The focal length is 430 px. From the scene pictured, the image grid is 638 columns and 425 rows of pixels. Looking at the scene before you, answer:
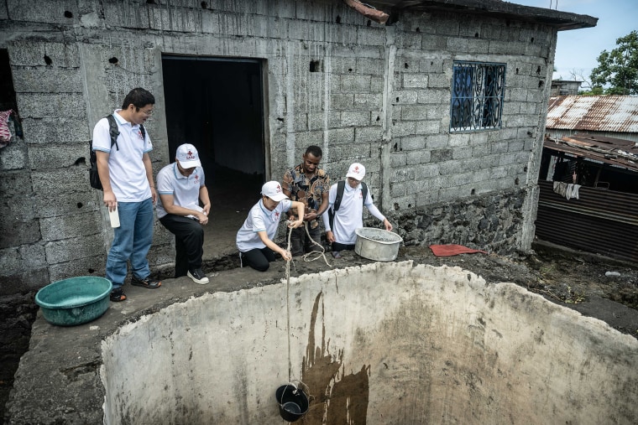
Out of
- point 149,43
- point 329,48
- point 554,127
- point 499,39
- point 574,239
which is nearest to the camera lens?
point 149,43

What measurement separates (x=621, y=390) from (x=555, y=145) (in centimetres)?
804

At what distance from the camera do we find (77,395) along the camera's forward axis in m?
3.02

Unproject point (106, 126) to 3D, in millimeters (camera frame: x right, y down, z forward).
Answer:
(-1810, -728, 3662)

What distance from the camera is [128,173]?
153 inches

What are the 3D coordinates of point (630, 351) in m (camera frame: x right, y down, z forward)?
(2.85, 1.28, 3.95)

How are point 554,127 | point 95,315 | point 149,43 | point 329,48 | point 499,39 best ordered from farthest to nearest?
point 554,127
point 499,39
point 329,48
point 149,43
point 95,315

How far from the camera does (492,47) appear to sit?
7555mm

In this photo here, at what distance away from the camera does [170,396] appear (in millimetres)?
4281

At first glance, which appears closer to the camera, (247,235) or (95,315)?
(95,315)

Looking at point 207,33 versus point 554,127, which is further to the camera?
point 554,127

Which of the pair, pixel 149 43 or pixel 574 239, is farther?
pixel 574 239

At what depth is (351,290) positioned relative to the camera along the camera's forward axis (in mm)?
5094

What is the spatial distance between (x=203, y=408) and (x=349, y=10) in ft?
17.5

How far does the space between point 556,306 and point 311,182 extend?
297 cm

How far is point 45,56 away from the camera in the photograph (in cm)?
414

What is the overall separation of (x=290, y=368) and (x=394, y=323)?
1415 millimetres

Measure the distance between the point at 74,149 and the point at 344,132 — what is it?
11.4 ft

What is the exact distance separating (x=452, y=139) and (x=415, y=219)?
60.4 inches

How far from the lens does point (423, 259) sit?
5.35m

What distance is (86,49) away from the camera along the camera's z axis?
4.30m

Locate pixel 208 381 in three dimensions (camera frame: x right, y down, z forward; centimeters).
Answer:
(-117, 179, 455)

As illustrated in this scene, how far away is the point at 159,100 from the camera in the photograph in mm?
4820
